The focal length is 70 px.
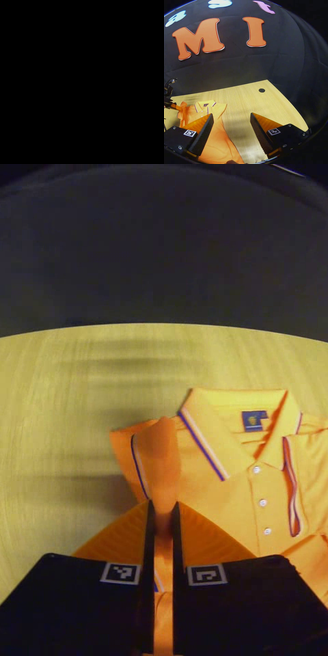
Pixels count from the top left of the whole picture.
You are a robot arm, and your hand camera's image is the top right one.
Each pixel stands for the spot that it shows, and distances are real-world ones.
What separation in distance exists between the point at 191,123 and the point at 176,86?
0.734m

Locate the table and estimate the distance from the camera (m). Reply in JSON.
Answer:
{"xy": [247, 102], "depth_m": 0.506}

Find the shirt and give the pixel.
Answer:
(218, 141)

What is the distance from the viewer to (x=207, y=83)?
0.580m

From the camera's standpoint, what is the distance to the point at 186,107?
0.414 meters

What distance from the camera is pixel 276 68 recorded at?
0.684 meters

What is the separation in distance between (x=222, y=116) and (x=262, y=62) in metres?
0.561

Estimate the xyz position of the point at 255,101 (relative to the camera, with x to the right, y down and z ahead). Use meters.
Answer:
(0.073, 0.159, 0.509)

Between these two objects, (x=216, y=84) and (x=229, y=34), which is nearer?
(x=229, y=34)

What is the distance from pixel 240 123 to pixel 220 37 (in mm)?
611

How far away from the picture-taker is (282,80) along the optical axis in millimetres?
810

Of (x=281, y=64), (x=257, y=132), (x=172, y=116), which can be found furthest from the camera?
(x=281, y=64)

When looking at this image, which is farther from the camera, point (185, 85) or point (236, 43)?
point (185, 85)

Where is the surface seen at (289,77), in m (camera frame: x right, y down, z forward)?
(0.579, -0.064, 0.824)

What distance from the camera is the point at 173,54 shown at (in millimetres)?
303

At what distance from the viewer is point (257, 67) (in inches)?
24.52

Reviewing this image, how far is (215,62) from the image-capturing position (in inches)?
19.13

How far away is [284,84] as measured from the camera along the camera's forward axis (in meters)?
0.867

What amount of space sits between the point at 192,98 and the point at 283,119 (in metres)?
0.773
